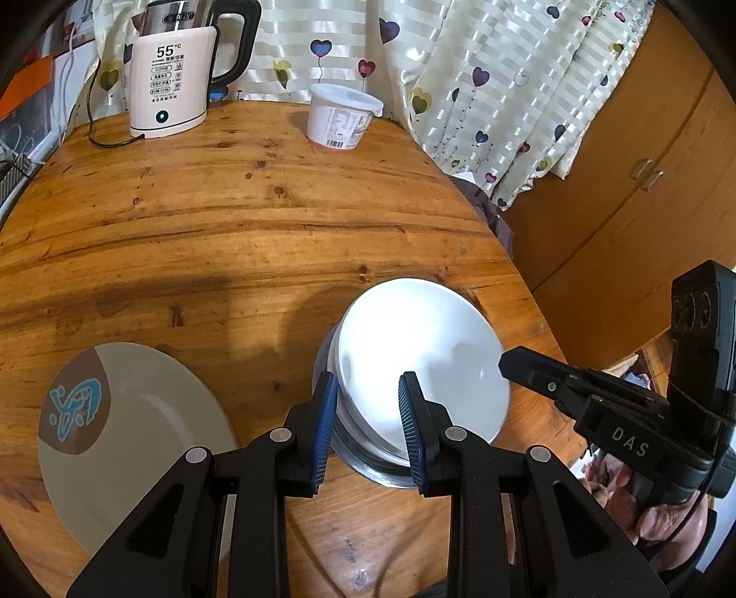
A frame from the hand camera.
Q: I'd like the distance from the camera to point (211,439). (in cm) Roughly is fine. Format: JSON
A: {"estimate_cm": 13}
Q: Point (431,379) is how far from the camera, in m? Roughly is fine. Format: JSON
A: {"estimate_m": 0.17}
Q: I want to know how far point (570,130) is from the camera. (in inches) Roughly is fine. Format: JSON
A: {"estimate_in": 23}
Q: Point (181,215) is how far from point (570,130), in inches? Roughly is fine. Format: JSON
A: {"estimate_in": 41}
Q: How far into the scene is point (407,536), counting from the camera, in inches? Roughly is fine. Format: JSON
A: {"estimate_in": 6}
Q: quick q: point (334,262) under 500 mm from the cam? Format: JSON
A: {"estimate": true}
